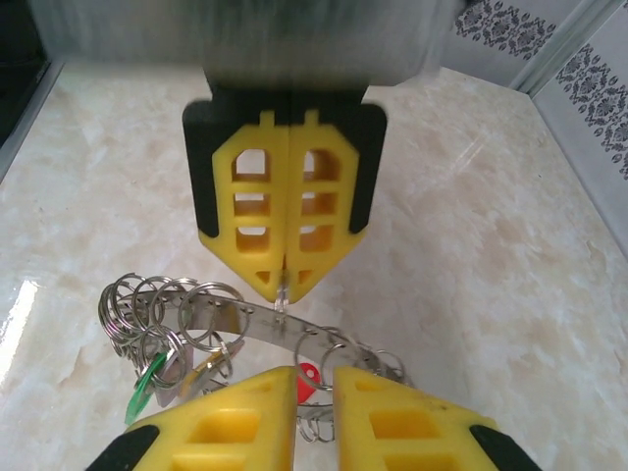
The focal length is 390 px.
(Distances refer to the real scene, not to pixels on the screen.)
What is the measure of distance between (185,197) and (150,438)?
29.5 cm

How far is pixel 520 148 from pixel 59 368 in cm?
63.4

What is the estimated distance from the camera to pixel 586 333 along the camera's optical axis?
0.41m

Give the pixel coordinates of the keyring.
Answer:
[255,324]

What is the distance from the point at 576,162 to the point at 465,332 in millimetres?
466

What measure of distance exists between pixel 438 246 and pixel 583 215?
11.43 inches

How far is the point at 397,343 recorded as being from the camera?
32.6 cm

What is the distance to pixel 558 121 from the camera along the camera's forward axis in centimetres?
69.4

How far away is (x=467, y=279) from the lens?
15.62 inches

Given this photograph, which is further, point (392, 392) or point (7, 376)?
point (7, 376)

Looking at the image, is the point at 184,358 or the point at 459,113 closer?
the point at 184,358

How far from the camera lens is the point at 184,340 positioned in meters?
0.14

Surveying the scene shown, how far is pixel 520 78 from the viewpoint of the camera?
0.75 m

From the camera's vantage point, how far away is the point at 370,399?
0.238 ft

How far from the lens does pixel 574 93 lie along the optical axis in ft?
2.21

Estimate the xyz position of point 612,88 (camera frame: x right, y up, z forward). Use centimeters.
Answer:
(47.9, 24.2, 61.3)

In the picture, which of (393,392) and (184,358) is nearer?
(393,392)

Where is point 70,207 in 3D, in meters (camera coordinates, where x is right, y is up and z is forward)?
(-0.187, 0.025, 0.294)
